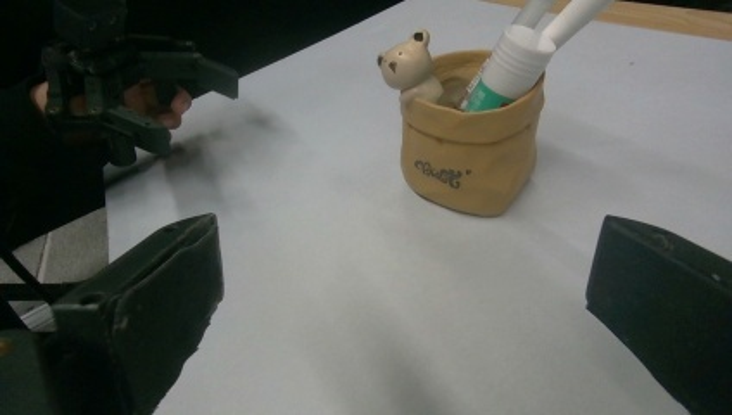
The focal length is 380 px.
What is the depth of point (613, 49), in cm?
33.4
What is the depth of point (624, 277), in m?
0.073
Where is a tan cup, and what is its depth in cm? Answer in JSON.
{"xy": [468, 151], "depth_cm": 20.0}
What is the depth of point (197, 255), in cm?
7.5
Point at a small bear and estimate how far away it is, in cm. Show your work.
Location: (404, 61)
Endpoints: (385, 79), (432, 64)
Size in the image = sqrt((432 - 385)^2 + (79 - 64)^2) = 49 px
Physical size: about 2.6 cm
Depth = focal length * physical size / size in the image = 380 * 2.6 / 49 = 20.2 cm
